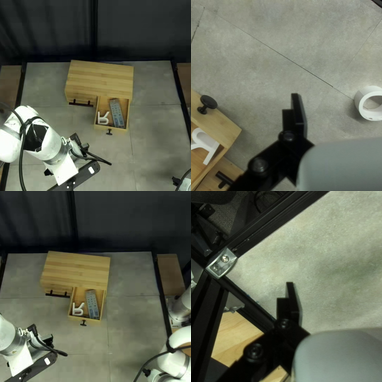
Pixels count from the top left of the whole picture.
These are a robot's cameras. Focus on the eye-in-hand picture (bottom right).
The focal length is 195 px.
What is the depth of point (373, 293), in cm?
26.7
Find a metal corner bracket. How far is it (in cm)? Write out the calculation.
Pixel: (222, 262)
Edge pixels: (210, 273), (232, 252)
Span in the image = sqrt((232 - 210)^2 + (273 - 252)^2) = 30 px
Actual span ≈ 3.5 cm
Depth = focal length * actual span / span in the image = 195 * 3.5 / 30 = 22.8 cm
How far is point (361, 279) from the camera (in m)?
0.253
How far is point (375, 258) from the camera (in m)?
0.234
